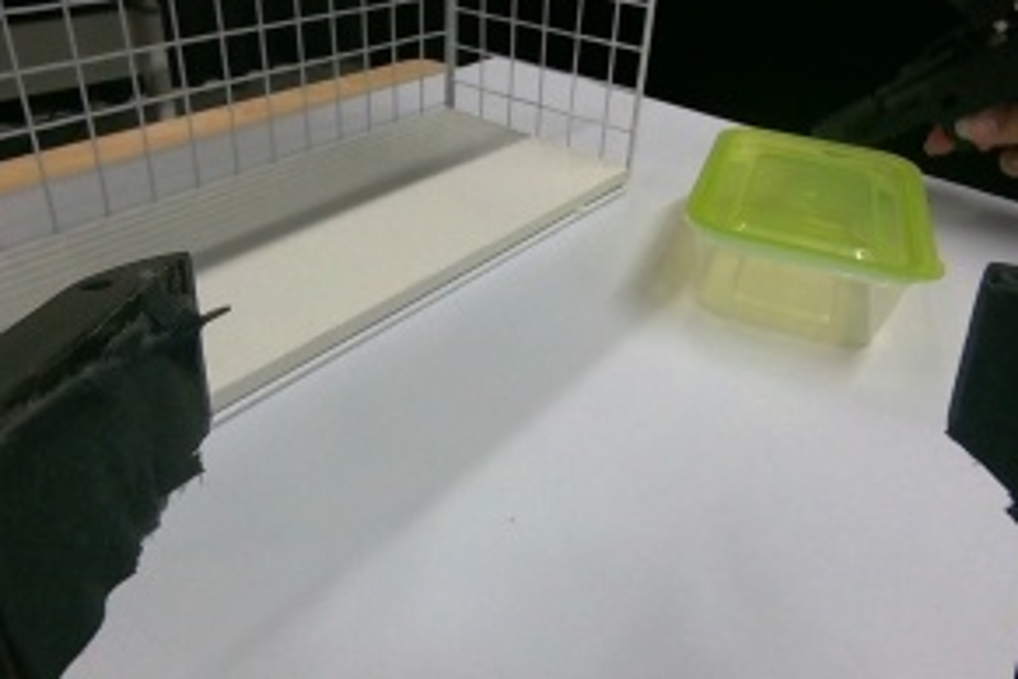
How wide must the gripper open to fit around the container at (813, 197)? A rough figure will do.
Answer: I'd estimate 11 centimeters.
